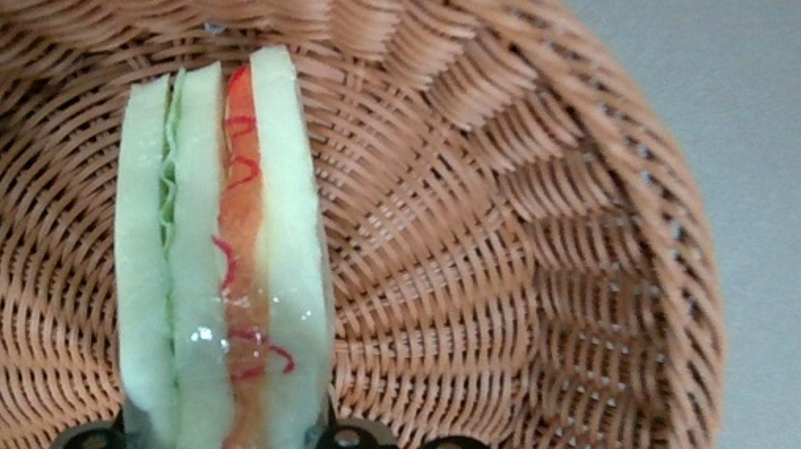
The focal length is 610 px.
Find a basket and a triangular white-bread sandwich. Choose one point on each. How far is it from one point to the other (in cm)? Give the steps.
Basket: pixel (517, 233), depth ~ 20.3 cm
Triangular white-bread sandwich: pixel (223, 273), depth ~ 14.0 cm
Offset in the image plane ~ 8.9 cm
Depth offset = 20.3 - 14.0 = 6.3 cm
Total distance = sqrt(offset in the image plane**2 + depth offset**2) = sqrt(8.9**2 + 6.3**2) = 10.9 cm
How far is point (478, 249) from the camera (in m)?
0.204
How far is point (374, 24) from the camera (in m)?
0.169
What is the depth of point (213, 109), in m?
0.154
